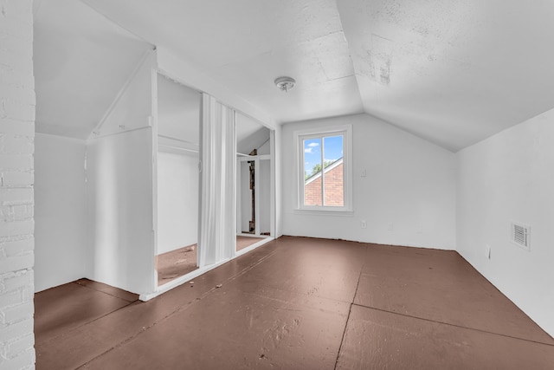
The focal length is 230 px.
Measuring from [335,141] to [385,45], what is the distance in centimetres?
271

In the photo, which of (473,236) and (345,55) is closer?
(345,55)

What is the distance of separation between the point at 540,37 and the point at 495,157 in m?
1.65

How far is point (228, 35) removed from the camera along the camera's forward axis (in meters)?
1.98

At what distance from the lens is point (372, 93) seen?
2896 millimetres

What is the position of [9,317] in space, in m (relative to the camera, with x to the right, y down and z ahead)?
(-1.18, 0.58, 1.02)

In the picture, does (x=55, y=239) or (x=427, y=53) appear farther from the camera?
(x=55, y=239)

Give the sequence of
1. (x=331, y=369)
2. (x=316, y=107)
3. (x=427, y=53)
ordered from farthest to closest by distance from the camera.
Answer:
(x=316, y=107) → (x=427, y=53) → (x=331, y=369)

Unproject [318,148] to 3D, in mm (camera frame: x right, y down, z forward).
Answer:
(822, -711, 4535)

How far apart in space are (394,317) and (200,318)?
151cm

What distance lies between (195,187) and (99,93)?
7.01 feet

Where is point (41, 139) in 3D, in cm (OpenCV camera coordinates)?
(-231, -44, 227)

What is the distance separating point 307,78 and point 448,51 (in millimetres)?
1559

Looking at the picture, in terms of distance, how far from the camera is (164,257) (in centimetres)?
334

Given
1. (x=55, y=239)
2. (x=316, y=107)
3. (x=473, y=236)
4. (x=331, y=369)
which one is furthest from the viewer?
(x=316, y=107)

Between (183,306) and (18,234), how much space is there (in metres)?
1.29

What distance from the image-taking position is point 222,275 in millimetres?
2658

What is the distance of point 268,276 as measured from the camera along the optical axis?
2637 millimetres

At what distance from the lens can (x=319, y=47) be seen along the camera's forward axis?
2125mm

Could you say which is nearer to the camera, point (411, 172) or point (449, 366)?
point (449, 366)

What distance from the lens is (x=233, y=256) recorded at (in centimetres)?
327

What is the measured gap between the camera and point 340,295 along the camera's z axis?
2178mm

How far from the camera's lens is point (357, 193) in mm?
4172
